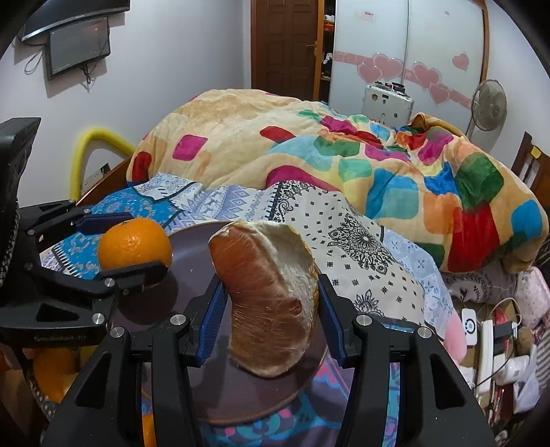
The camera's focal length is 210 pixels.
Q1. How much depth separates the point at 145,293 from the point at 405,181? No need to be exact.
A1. 23 centimeters

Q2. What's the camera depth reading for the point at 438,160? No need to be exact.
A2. 47 centimeters

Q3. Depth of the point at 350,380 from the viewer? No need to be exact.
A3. 13 centimeters

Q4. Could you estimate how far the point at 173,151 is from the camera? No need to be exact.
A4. 51 centimeters

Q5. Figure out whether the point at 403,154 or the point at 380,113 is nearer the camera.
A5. the point at 403,154

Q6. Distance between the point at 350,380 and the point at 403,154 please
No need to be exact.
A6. 61 centimeters

